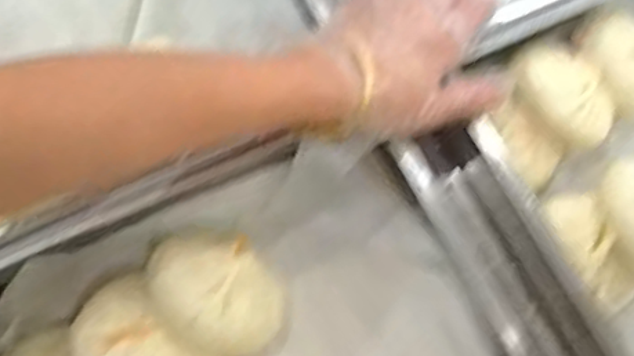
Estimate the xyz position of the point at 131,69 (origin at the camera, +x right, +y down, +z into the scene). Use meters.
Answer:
(-0.087, -0.052, 0.390)

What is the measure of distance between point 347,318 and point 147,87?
23.8 centimetres

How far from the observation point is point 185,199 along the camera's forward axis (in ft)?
1.861

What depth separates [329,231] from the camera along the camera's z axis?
572 millimetres

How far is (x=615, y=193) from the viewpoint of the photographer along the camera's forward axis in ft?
1.773

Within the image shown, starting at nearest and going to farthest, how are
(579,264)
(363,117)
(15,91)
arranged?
(15,91) → (363,117) → (579,264)

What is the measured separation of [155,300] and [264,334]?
7.2 cm

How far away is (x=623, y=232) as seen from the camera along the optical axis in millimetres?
533

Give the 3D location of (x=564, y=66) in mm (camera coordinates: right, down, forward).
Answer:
(174, -78, 555)

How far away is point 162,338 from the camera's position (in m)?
0.499

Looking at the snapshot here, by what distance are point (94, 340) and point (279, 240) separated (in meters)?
0.142

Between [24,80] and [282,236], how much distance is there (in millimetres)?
251

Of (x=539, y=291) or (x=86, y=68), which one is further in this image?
(x=539, y=291)

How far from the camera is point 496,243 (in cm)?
55.1

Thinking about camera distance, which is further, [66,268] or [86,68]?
[66,268]

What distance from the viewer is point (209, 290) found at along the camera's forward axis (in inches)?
19.67

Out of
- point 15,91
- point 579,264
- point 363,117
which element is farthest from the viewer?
point 579,264

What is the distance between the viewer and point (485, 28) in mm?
549

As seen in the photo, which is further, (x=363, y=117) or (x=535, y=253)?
(x=535, y=253)

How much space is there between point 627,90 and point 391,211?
19.4cm

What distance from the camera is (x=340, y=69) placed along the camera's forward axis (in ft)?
1.568

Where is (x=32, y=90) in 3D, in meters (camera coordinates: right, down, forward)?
(-0.124, -0.039, 0.364)

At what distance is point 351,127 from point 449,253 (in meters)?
0.129
